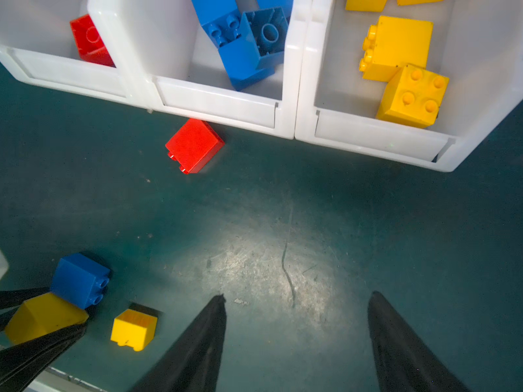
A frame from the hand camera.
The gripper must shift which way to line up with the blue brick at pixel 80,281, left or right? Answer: Left.
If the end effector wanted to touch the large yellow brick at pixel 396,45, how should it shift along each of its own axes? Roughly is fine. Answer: 8 cm to the right, then 10 cm up, then 13 cm forward.
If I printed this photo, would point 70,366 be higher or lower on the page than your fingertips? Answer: Lower.
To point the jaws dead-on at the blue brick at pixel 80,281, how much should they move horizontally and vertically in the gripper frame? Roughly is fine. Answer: 19 cm to the left, then 8 cm down.
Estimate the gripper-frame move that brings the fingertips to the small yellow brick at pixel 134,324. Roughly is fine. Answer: 14 cm to the left, then 11 cm down, then 6 cm forward.
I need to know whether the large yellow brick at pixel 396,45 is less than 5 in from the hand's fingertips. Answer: No.
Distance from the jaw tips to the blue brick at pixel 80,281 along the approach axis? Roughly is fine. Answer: 8 cm.
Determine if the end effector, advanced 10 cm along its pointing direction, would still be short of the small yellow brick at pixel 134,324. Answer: No.
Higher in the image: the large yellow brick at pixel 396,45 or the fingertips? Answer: The large yellow brick at pixel 396,45.
